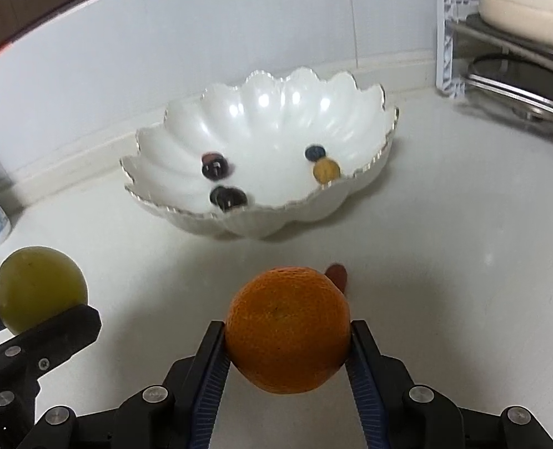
* **camera range to the spot at x=157, y=86:** 43.2 cm
* **camera range to the spot at x=285, y=149:** 40.1 cm
* **the spot at x=539, y=9 → the spot at x=344, y=230 length:** 33.5 cm
* **the spot at x=179, y=84-the spot at x=425, y=156 closer to camera:** the spot at x=425, y=156
